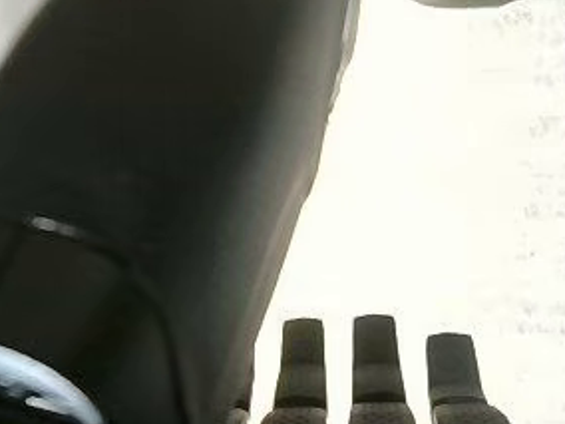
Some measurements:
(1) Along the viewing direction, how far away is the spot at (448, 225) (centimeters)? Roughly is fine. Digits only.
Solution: 63
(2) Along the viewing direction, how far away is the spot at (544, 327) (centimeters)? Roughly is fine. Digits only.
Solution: 59
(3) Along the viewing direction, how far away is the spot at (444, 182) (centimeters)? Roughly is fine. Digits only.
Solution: 62
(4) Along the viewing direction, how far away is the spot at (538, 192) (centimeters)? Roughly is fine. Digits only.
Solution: 58
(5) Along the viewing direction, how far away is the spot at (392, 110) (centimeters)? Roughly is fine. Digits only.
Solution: 64
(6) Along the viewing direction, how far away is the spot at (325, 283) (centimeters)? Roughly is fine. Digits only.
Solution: 70
